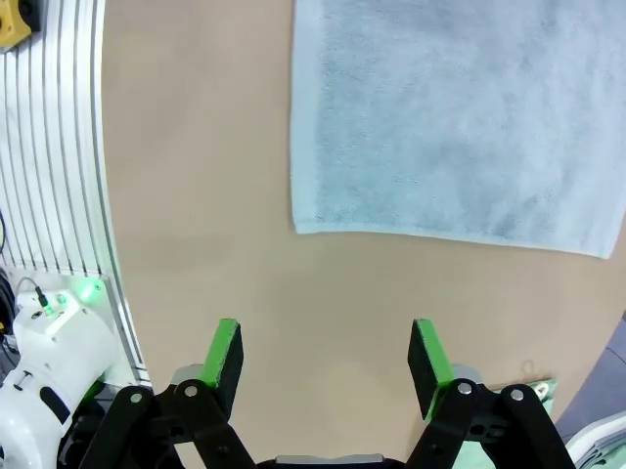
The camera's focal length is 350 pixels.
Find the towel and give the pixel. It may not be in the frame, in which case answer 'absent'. [450, 117]
